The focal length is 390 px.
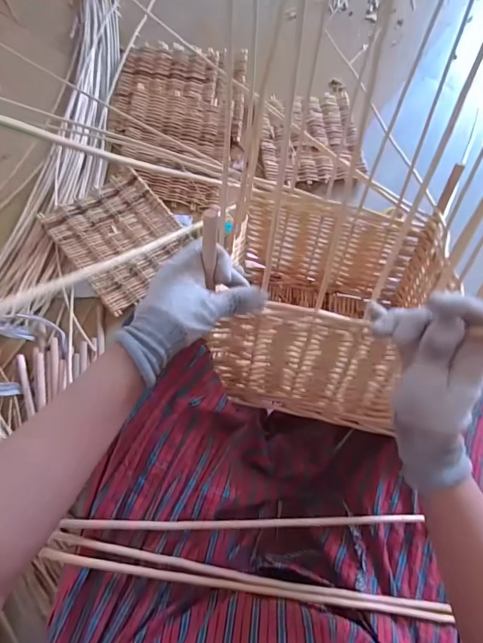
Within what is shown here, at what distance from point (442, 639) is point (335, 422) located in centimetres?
23.9

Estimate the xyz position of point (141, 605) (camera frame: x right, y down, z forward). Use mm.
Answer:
(-97, 275, 372)

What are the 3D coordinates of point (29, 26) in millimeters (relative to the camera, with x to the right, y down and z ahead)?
(-584, -815, 1062)

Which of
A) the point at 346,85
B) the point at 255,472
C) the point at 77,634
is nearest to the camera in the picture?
the point at 77,634

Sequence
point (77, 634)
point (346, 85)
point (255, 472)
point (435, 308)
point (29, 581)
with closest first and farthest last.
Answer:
point (435, 308) < point (77, 634) < point (255, 472) < point (29, 581) < point (346, 85)

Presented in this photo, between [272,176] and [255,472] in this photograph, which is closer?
[255,472]

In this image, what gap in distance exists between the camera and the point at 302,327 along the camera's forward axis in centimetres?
42.2

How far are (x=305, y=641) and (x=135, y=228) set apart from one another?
0.819 metres

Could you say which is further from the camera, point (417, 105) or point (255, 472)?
point (417, 105)

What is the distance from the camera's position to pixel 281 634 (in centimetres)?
33.6

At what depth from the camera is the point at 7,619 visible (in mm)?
654

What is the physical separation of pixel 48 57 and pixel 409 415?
1.238 meters

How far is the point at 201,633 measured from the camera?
0.342 m

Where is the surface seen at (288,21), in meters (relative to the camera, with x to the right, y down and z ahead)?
(0.133, -0.852, 1.093)

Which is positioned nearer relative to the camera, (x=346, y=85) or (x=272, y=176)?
(x=272, y=176)

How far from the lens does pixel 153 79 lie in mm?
1011

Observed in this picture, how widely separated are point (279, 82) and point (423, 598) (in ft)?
3.740

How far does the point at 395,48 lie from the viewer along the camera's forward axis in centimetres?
111.9

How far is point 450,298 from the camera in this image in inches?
11.70

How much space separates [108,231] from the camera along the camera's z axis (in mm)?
898

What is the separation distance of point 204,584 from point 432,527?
226 mm

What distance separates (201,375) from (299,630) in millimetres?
256

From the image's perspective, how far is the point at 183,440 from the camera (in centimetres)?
42.6
